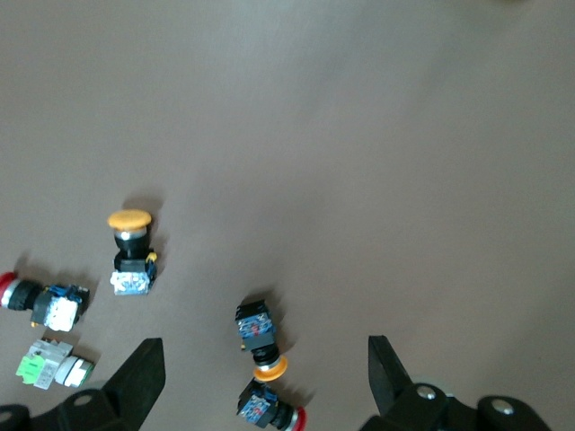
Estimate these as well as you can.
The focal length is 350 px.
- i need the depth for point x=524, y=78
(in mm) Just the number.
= 340
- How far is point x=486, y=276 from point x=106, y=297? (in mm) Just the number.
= 426
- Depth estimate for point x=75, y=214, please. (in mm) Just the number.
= 342
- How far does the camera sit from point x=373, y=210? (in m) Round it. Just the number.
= 0.37
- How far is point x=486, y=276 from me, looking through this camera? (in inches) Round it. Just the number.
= 16
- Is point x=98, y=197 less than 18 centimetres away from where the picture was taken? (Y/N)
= N.
